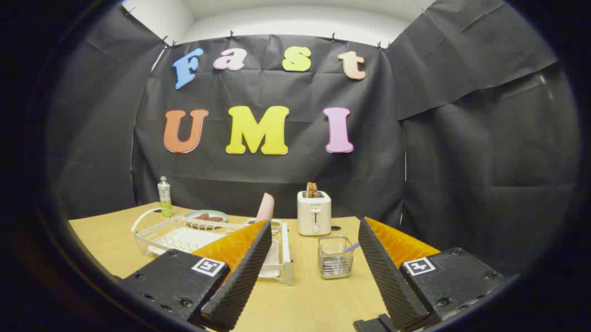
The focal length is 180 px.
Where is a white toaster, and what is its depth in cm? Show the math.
Pixel: (313, 206)
Opposite edges: (297, 213), (331, 212)
Size in the image = sqrt((331 - 297)^2 + (213 - 212)^2) = 34 px
True size ≈ 11.9 cm
Depth = focal length * true size / size in the image = 180 * 11.9 / 34 = 63.0 cm
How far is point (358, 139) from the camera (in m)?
1.031
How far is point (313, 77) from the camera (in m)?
1.050
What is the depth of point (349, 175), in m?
1.000
